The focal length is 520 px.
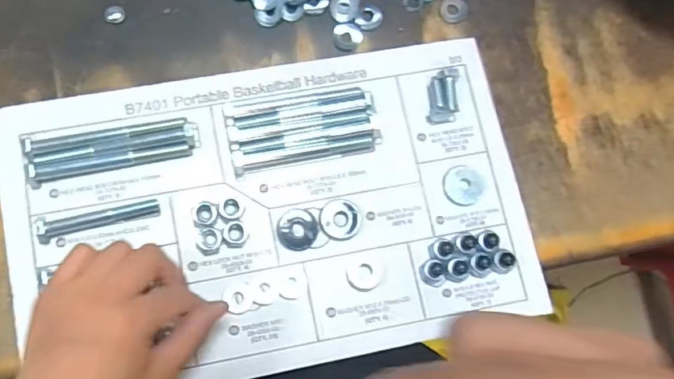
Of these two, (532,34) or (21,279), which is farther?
(532,34)

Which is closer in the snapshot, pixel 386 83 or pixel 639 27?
pixel 386 83

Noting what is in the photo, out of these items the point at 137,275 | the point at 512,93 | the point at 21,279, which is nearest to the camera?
the point at 137,275

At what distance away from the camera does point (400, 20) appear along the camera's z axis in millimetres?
443

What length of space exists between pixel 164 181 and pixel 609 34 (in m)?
0.381

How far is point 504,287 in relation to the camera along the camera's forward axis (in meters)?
0.404

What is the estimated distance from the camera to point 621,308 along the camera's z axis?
50.25 inches

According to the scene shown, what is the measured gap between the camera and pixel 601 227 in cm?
43.2

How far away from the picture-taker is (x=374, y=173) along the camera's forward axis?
408 mm

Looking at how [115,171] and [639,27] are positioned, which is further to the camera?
[639,27]

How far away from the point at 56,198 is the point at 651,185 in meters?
0.458

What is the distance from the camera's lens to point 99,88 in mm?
390

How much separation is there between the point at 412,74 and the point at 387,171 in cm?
8.2

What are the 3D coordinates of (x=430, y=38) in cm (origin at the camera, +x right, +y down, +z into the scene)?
(7.3, -12.1, 44.3)

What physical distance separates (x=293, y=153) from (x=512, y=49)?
0.662 ft

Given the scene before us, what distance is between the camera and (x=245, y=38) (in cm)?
41.5

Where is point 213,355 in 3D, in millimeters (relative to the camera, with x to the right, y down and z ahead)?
(-88, 117, 354)

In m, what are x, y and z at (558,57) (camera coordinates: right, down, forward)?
(0.178, -0.106, 0.457)

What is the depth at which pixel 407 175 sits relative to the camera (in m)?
0.411

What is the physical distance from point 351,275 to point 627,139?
9.81 inches

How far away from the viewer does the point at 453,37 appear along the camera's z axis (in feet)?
1.462

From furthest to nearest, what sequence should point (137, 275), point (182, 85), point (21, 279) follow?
1. point (182, 85)
2. point (21, 279)
3. point (137, 275)

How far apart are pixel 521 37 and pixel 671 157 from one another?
151 mm
